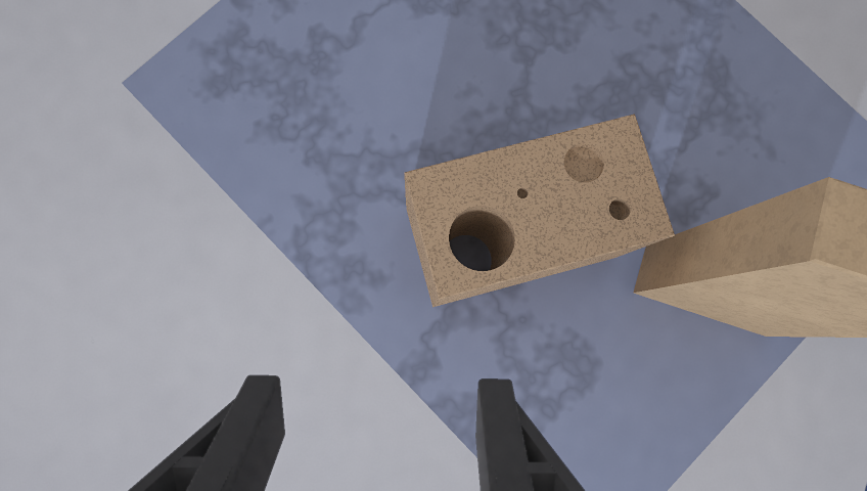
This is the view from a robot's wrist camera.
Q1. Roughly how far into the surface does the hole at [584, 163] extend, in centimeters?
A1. 0.4 cm

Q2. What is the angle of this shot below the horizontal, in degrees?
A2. 81 deg

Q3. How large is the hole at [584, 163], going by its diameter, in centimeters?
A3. 1.5 cm

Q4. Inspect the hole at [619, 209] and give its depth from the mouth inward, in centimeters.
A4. 0.9 cm

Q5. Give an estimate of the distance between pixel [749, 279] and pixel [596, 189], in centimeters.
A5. 6.1 cm

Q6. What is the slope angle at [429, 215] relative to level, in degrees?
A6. 0 deg

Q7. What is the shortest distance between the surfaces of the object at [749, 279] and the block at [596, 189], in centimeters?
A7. 1.3 cm

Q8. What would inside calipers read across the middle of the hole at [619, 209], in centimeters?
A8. 0.8 cm

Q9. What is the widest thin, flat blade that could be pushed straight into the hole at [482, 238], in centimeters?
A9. 2.5 cm

